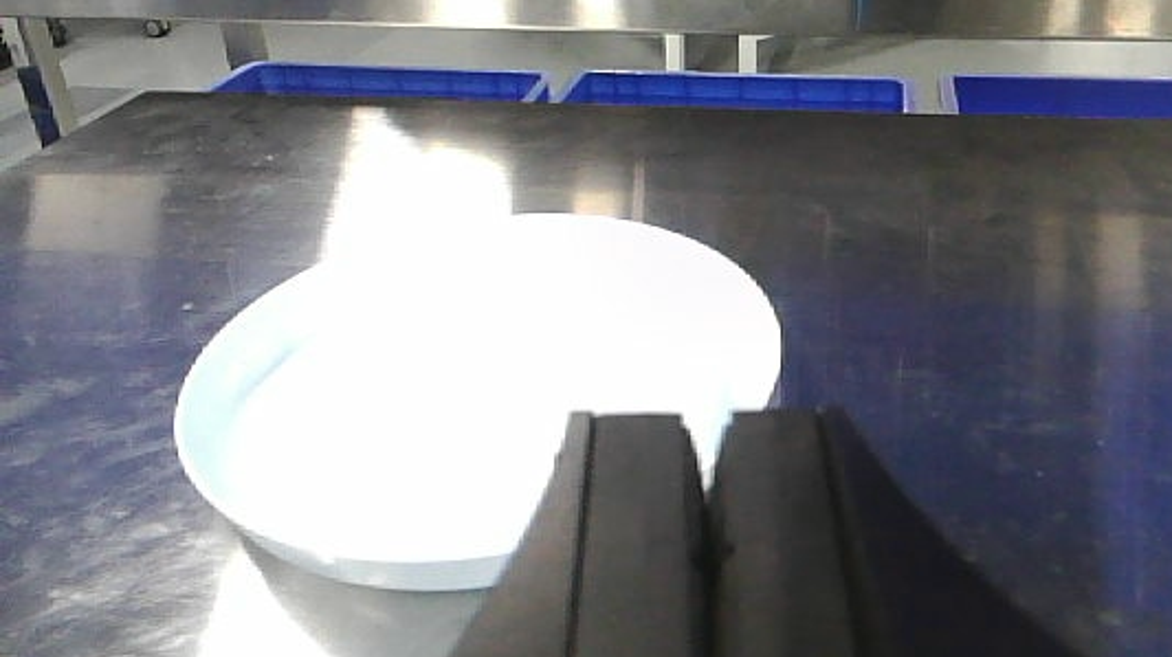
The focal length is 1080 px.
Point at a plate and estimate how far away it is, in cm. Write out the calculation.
Pixel: (374, 416)
Opposite edges: (232, 519), (715, 251)
Size in pixels = sqrt((715 - 232)**2 + (519 - 251)**2) = 552 px
Actual size ~ 18.3 cm
Distance = focal length * actual size / size in pixels = 1080 * 18.3 / 552 = 35.8 cm
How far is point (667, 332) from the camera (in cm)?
39.1
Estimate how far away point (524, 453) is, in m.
0.336
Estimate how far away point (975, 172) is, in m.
0.511
